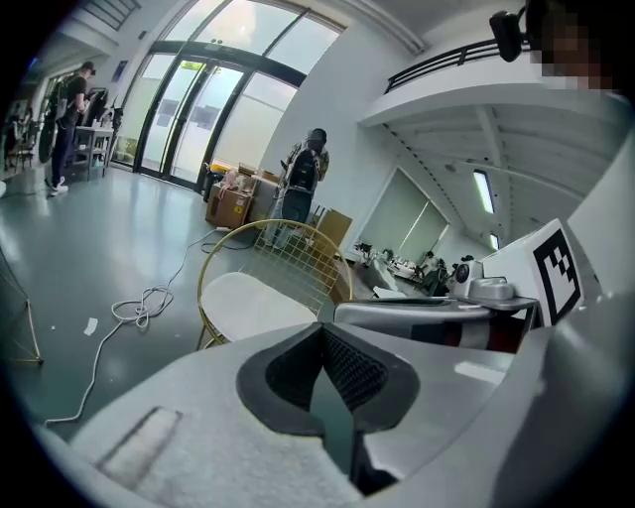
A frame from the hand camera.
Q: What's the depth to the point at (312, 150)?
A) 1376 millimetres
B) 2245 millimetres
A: A) 1376 millimetres
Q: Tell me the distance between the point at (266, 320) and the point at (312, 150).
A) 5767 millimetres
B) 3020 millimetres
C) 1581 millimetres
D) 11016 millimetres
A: C) 1581 millimetres
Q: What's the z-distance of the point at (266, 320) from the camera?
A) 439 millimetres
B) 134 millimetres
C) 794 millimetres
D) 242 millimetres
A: A) 439 millimetres
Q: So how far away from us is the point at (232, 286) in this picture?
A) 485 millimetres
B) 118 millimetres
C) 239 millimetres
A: A) 485 millimetres
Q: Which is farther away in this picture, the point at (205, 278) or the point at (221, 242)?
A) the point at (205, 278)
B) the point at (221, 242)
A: A) the point at (205, 278)
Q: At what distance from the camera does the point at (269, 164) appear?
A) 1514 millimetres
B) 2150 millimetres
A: B) 2150 millimetres
